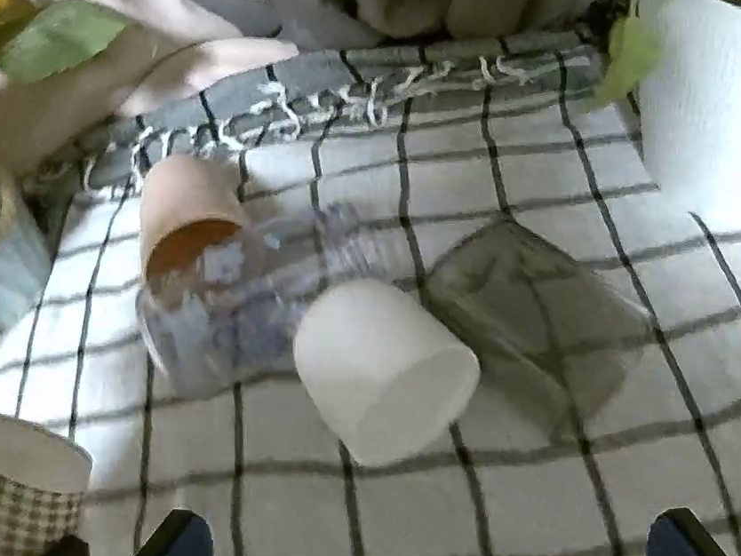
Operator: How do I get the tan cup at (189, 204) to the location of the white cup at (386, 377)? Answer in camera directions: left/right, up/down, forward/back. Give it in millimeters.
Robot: right: 117mm / down: 93mm / back: 67mm
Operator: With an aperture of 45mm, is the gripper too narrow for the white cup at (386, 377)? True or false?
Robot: true
